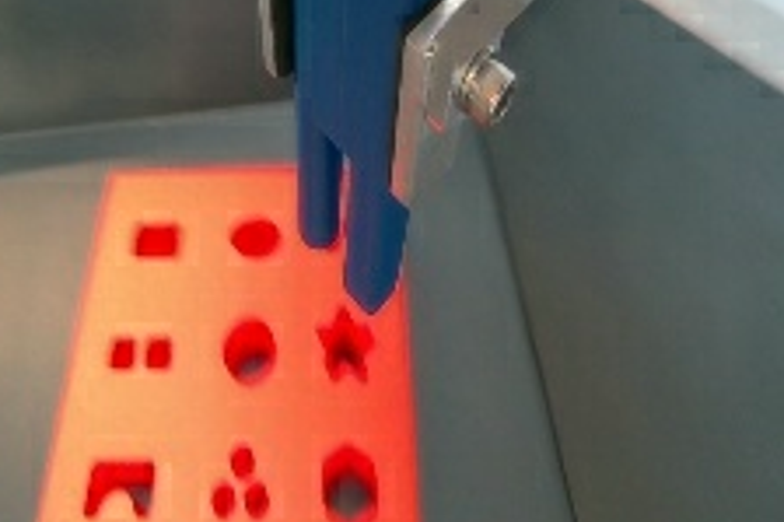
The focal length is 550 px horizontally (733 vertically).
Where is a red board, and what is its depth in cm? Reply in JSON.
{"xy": [232, 425], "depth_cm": 35.1}
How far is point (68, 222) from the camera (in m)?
0.48
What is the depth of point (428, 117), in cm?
11.4
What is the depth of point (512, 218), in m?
0.46
